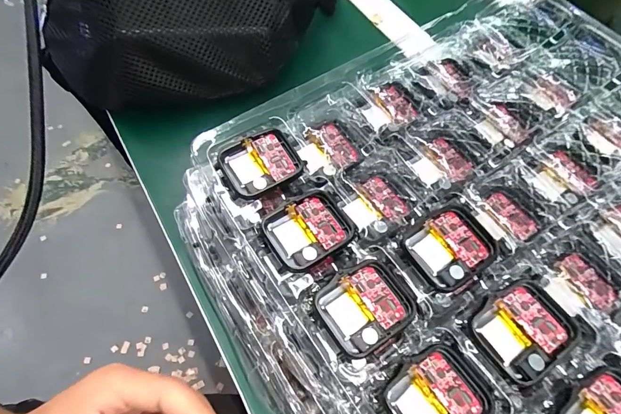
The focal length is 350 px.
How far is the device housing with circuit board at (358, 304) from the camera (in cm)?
17.4
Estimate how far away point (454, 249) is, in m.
0.184
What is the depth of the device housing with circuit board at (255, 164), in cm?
20.8
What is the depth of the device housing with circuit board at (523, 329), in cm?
16.9
